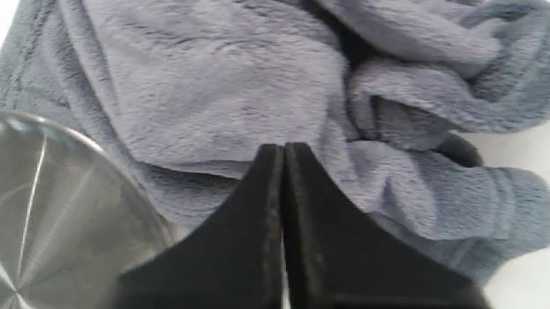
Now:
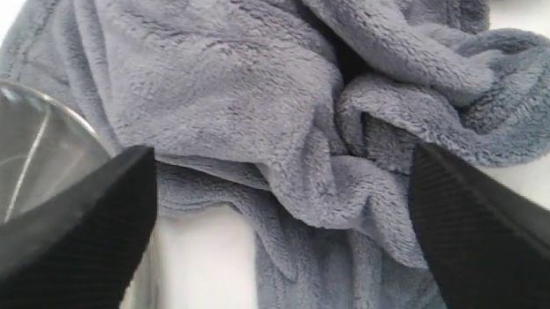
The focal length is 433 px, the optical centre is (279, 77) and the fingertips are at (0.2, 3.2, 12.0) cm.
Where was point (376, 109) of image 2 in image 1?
[389, 92]
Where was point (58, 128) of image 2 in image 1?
[63, 151]
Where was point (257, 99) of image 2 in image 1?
[270, 96]
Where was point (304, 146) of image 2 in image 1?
[321, 136]
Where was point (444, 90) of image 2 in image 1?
[453, 64]
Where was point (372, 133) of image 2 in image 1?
[385, 115]
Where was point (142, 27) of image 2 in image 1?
[147, 39]
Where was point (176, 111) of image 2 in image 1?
[189, 119]
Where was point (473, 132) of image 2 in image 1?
[485, 102]
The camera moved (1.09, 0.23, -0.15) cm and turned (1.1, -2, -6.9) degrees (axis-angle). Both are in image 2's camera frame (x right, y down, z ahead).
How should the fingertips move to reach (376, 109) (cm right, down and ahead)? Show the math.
Match in image 1: (389, 92)
Lens distortion: small
With the camera's turn undone = (389, 92) rotated by (-1.1, 2, 6.9) degrees = (402, 115)
Disparity in x = 402 − 376 = 26 px
Pixels from centre = 402 − 279 = 123 px
Depth = (focal length × move right − pixels from centre × move ahead) ÷ disparity = (433 × 1.09 − 123 × (-0.15)) ÷ 26 = (471.97 − (-18.45)) ÷ 26 = 490.42 ÷ 26 = 18.9 cm
Right of the camera = (x − centre x) × depth ÷ focal length = (376 − 279) × 18.9 ÷ 433 = 4.2 cm
Down from the camera = (y − centre y) × depth ÷ focal length = (109 − 77) × 18.9 ÷ 433 = 1.4 cm
From the fingertips = (right, down, depth) − fingertips = (4.2, 1.4, 18.9) − (0.2, 3.2, 12.0) = (4.0, -1.8, 6.9) cm
Would closing now pinch that exact spot? no
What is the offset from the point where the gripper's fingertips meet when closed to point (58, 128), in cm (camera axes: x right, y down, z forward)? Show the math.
Match in image 1: (63, 151)
Lens distortion: small
With the camera's turn undone = (63, 151) rotated by (-1.1, 2, 6.9) degrees = (73, 133)
Disparity in x = 73 − 58 = 15 px
Pixels from centre = 73 − 279 = -206 px
Depth = (focal length × move right − pixels from centre × move ahead) ÷ disparity = (433 × 1.09 − (-206) × (-0.15)) ÷ 15 = (471.97 − 30.9) ÷ 15 = 441.07 ÷ 15 = 29.4 cm
Right of the camera ≈ -14.8 cm
Down from the camera ≈ 3.4 cm
From the fingertips = (right, down, depth) − fingertips = (-14.8, 3.4, 29.4) − (0.2, 3.2, 12.0) = (-15.0, 0.2, 17.4) cm
Would closing now pinch that exact spot? no
